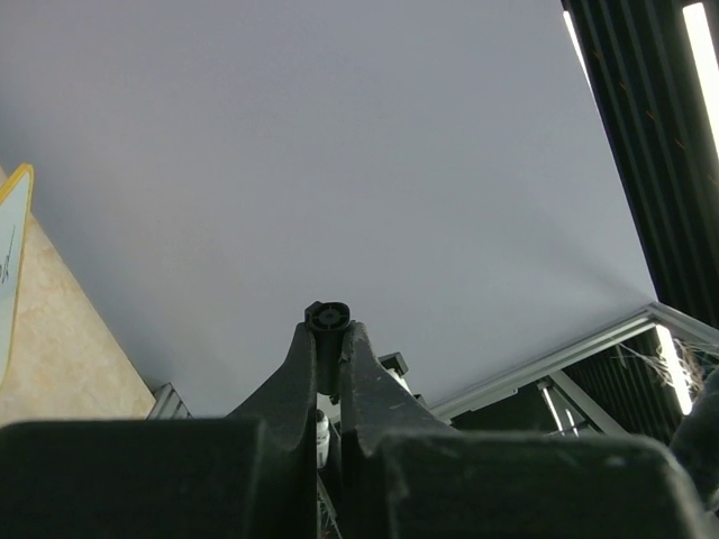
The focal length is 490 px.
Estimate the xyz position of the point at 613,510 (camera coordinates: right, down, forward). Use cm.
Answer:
(1.6, 1.5, 3.1)

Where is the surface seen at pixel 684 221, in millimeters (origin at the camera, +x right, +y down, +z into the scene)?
(1622, -239, 2495)

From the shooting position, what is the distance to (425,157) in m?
0.866

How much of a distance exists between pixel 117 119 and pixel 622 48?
7.918 ft

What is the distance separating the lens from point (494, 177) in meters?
0.885

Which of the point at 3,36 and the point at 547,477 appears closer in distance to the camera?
the point at 547,477

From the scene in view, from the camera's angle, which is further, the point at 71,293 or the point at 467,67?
the point at 467,67

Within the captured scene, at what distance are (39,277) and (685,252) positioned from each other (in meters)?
2.864

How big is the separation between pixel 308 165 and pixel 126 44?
1.170ft

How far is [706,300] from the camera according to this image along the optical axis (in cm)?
259.3

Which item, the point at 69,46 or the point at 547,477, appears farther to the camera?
the point at 69,46

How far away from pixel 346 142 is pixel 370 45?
16.1 centimetres

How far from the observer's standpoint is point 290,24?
31.03 inches

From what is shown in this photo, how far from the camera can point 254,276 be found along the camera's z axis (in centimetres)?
89.7

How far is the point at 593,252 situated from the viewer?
937 mm

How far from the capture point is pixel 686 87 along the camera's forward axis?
2.152 meters

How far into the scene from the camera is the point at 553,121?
0.864 metres

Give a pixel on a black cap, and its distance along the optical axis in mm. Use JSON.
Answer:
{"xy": [330, 318], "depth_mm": 139}
